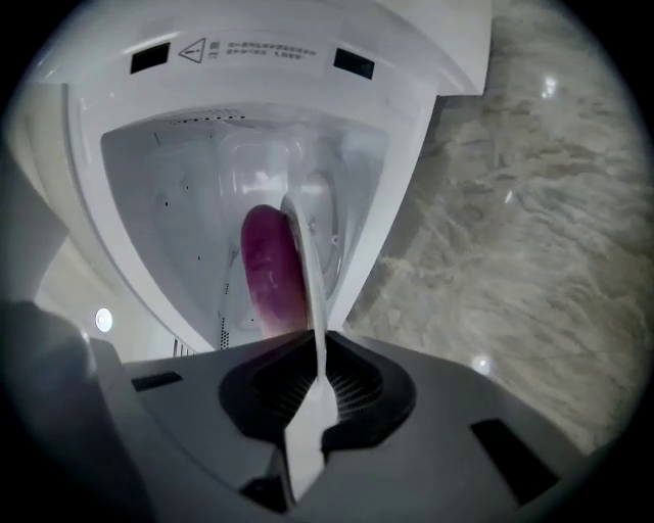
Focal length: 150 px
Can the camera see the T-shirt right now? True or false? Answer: false
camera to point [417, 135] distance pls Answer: 0.075 m
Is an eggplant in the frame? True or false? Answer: true
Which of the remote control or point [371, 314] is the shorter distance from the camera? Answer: This photo doesn't show any remote control.
